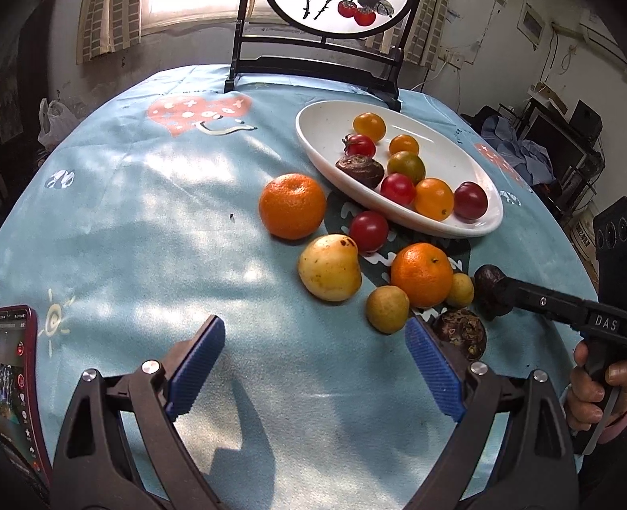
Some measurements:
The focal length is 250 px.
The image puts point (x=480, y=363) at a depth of 0.067 m.
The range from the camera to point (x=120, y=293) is 0.119 m.
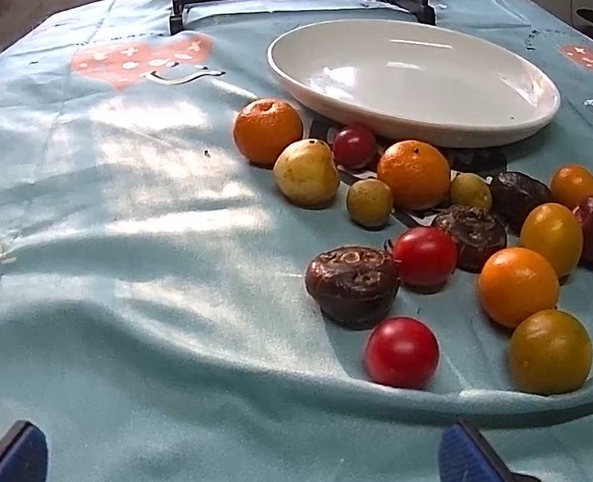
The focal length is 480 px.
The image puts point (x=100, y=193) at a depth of 0.295 m.
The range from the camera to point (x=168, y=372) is 0.191 m.
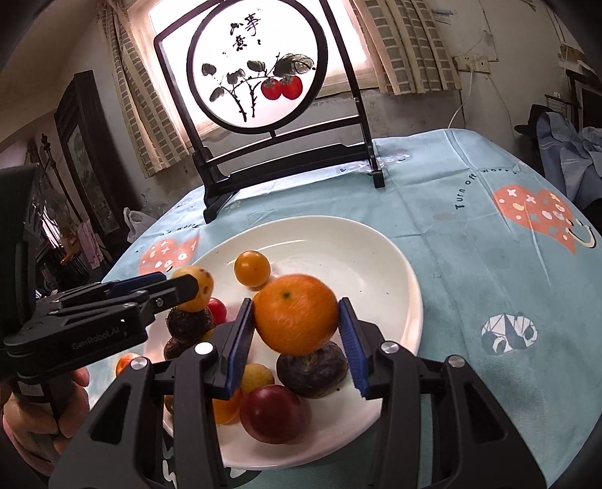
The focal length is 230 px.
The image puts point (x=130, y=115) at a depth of 0.809 m.
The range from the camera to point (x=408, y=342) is 0.120 m.
